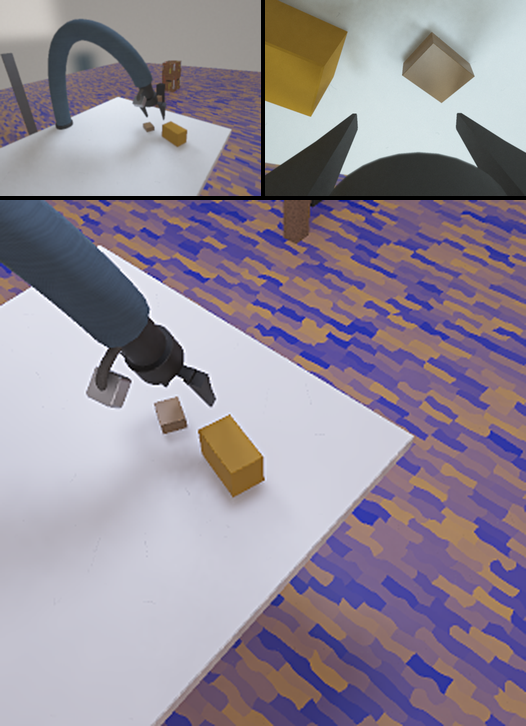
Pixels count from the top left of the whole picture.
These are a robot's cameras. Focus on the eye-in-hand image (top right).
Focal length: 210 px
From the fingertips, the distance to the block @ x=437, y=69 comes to 5.2 cm.
